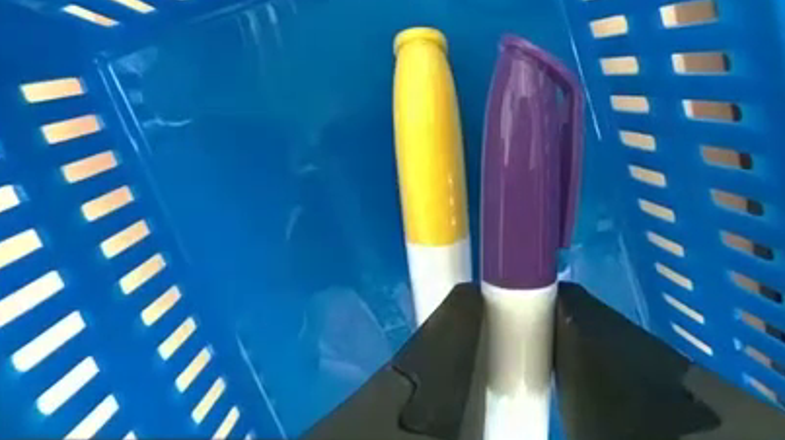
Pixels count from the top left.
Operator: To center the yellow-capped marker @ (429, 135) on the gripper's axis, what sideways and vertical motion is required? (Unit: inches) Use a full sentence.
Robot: It's 0.6 in left and 1.0 in up in the gripper's frame.
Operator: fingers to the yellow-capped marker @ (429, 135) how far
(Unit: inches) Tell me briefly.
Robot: Something like 1.3 in.
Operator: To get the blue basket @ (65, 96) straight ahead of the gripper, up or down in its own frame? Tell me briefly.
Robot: Move up.
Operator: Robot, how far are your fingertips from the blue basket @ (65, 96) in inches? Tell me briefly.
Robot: Around 3.4 in to the blue basket.
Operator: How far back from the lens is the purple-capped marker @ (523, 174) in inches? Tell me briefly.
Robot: I'd estimate 3.8 in.
